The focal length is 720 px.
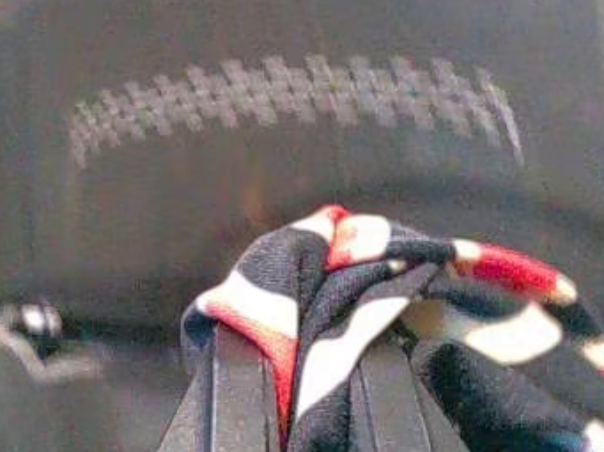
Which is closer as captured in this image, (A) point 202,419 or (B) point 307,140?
(A) point 202,419

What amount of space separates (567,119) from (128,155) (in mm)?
235

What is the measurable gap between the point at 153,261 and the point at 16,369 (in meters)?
0.104

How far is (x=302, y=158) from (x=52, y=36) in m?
0.173

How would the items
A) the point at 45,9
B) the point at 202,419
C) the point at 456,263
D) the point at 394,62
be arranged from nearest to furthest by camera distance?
the point at 202,419 → the point at 456,263 → the point at 394,62 → the point at 45,9

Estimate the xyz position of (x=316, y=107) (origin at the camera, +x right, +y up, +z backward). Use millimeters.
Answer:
(6, 60, -366)

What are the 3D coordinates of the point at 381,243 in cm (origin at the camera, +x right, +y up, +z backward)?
(1.1, -0.3, -10.4)

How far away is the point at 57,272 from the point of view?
447mm

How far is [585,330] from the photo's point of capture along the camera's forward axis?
0.410ft

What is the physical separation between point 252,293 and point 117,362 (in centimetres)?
33.5

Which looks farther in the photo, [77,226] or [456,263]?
[77,226]

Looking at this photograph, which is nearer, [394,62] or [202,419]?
[202,419]

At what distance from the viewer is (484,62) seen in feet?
1.076

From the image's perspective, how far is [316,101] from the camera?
36.5 centimetres

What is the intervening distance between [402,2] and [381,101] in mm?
46

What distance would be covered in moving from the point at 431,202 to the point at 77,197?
0.711 ft

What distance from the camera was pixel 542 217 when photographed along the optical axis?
329mm

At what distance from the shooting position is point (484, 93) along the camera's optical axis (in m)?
0.331

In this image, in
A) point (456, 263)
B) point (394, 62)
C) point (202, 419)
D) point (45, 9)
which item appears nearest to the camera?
point (202, 419)

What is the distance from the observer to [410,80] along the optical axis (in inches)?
13.53

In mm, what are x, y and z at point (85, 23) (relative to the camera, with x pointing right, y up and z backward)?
(-126, 118, -406)

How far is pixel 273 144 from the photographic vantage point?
1.246 ft

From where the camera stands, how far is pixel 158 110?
0.402 meters
